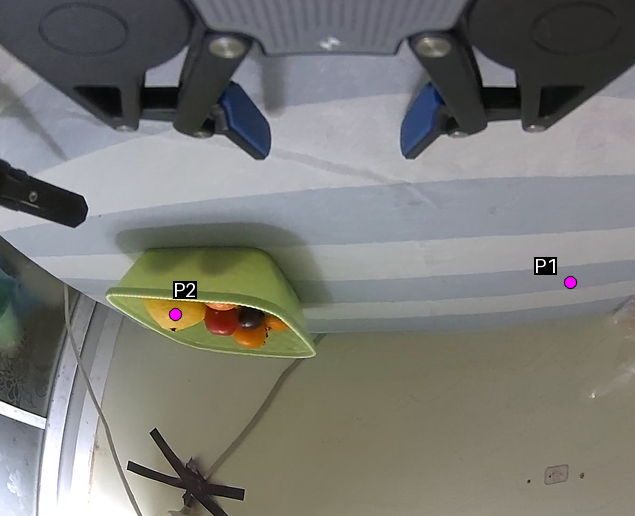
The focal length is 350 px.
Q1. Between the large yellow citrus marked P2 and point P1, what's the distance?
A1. ~37.8 centimetres.

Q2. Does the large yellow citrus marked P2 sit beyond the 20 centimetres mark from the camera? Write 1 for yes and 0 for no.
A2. 1

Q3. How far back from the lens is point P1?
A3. ~28.9 centimetres.

